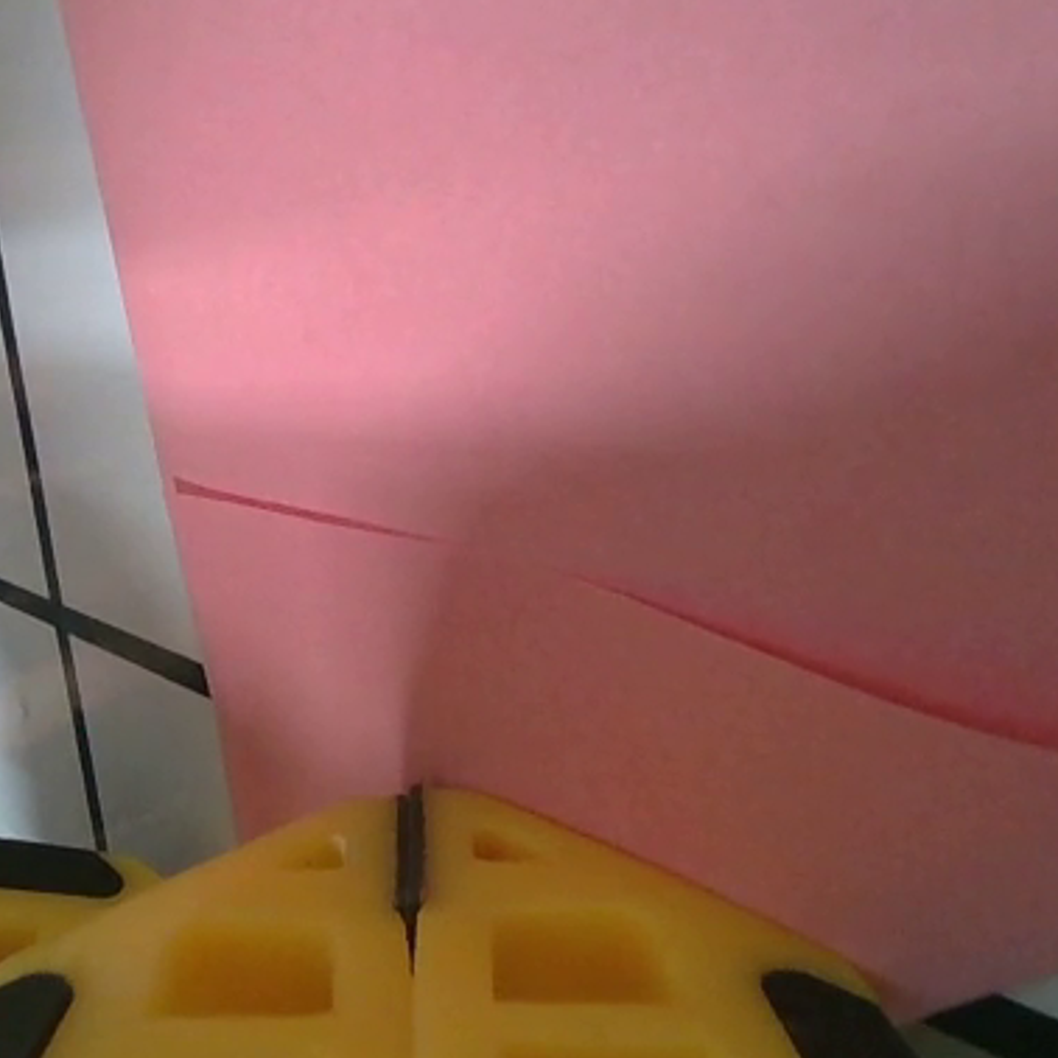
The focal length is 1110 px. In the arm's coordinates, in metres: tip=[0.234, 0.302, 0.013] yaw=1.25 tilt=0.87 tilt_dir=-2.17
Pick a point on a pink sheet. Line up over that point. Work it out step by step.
Pink sheet: at (715, 197)
Going straight down, the gripper lands at: (439, 841)
Error right in the picture ≈ 0.025 m
Error up in the picture ≈ 0.055 m
Picture right, in the arm's axes = (cos(yaw), sin(yaw)) = (cos(1.25), sin(1.25)) = (0.315, 0.949)
Picture up, in the arm's axes = (-sin(yaw), cos(yaw)) = (-0.949, 0.315)
Move = error right × picture right + error up × picture up = 0.025 × (0.315, 0.949) + 0.055 × (-0.949, 0.315) = (-0.044, 0.041) m
Target = tip + move = (0.234, 0.302) + (-0.044, 0.041) = (0.190, 0.343) m
Distance to move = √((-0.044)² + 0.041²) = 0.060 m
Lined up before moving (within 0.02 m)? 0.060 ≥ 0.02, so no
